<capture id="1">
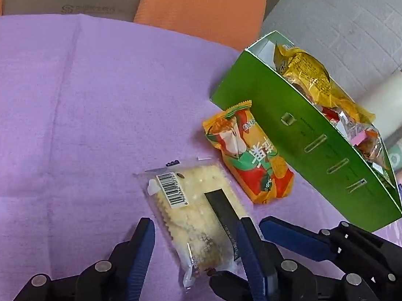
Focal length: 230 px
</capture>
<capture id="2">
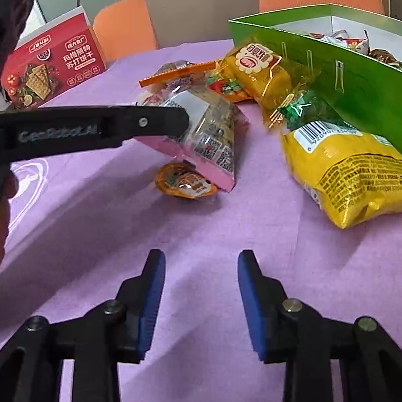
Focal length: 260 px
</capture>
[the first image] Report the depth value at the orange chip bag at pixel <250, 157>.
Approximately 17.4 centimetres
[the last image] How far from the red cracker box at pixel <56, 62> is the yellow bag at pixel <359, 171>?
Approximately 56.9 centimetres
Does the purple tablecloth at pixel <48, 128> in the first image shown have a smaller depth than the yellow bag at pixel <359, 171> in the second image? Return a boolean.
False
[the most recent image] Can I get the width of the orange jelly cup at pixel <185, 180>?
Approximately 2.1 centimetres
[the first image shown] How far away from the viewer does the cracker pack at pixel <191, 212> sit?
Approximately 13.4 centimetres
